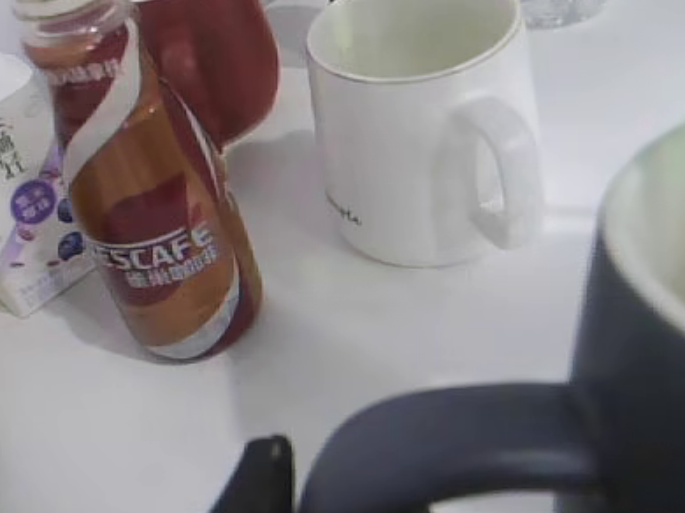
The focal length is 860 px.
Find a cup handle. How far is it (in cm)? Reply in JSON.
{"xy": [494, 123], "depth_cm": 29.6}
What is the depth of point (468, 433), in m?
0.09
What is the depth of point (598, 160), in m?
0.38
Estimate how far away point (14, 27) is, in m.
0.45
